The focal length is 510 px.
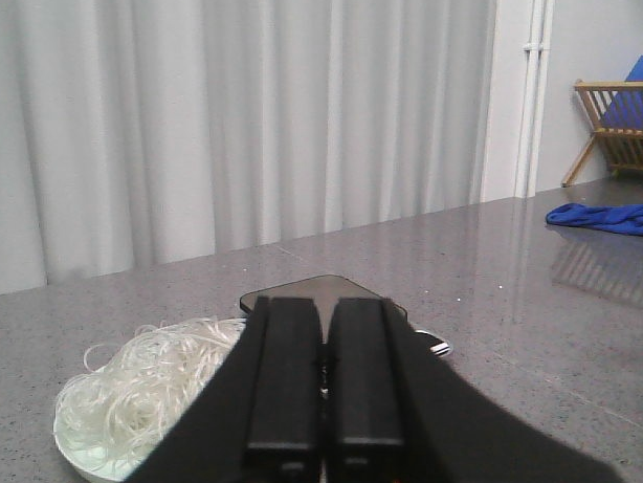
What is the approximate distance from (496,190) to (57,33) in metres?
0.970

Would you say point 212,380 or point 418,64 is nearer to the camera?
point 212,380

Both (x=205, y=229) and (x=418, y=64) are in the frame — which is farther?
(x=418, y=64)

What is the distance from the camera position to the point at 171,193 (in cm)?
78.5

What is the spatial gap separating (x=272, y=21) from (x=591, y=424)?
687 millimetres

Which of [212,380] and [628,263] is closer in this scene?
[212,380]

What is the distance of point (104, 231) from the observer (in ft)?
2.386

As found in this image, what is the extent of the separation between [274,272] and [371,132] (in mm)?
392

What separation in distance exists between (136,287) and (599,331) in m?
0.563

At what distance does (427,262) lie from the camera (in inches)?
30.94

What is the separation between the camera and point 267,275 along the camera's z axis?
736 millimetres

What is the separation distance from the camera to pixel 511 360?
508 mm

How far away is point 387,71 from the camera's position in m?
0.962

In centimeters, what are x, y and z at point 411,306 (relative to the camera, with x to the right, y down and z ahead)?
(10.9, 7.9, 62.9)

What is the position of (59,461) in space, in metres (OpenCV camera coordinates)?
(-0.184, 0.154, 0.374)

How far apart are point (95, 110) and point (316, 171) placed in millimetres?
389

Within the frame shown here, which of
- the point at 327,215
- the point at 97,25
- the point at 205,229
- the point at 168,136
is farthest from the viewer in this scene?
the point at 327,215

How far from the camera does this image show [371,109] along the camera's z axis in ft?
3.194

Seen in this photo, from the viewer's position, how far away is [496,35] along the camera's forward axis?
1118 millimetres

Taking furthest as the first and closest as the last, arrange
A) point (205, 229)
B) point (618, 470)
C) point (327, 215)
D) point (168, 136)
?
point (327, 215), point (205, 229), point (168, 136), point (618, 470)

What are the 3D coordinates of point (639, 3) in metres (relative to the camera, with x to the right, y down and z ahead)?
(0.850, -0.635, 1.342)

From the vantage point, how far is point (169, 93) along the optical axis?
2.437ft

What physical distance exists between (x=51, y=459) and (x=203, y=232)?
47.1 cm
